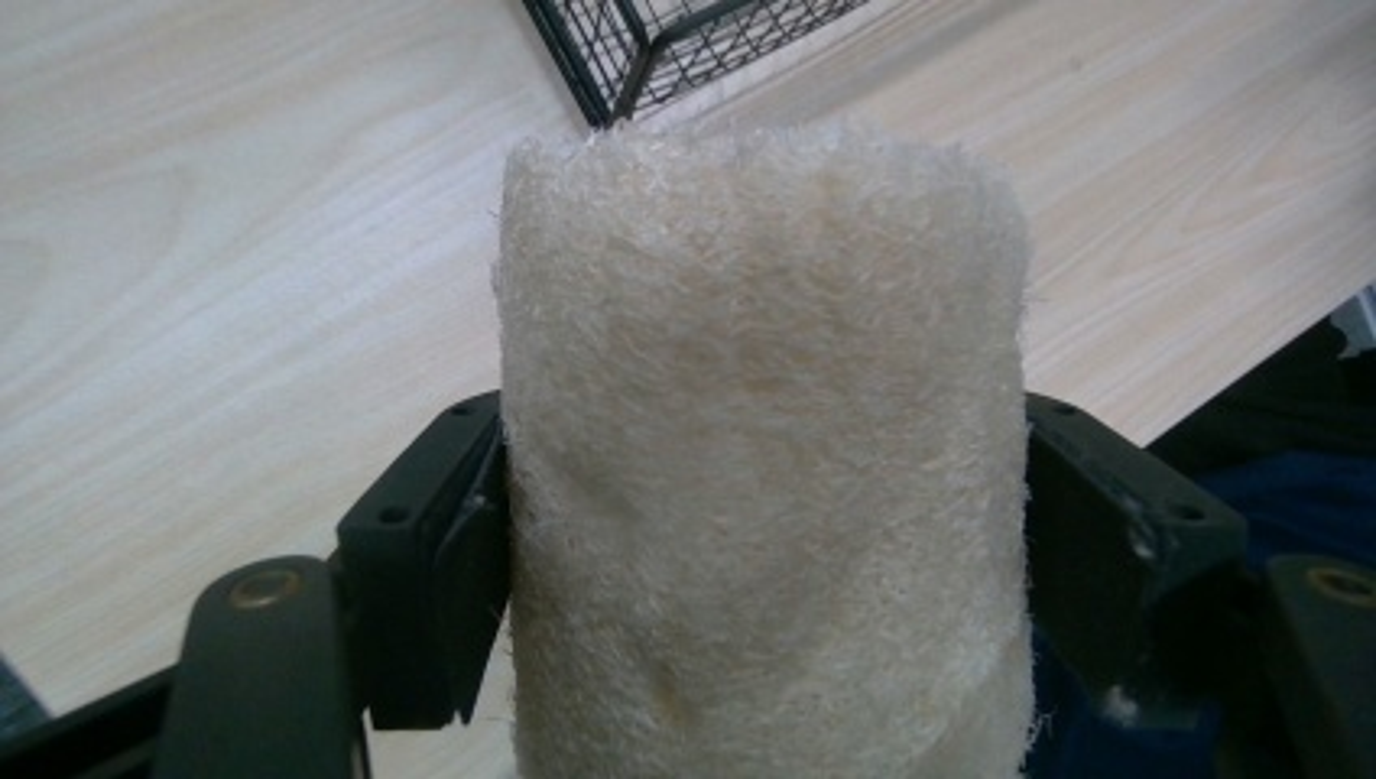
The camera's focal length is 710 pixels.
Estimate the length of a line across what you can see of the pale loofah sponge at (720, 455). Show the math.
True span ≈ 5.6 cm
Edge pixels: (515, 457), (1025, 453)
Apparent span = √((1025 − 515)² + (457 − 453)²) = 510 px
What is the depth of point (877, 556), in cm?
7.0
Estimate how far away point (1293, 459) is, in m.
0.363
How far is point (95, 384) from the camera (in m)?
0.199
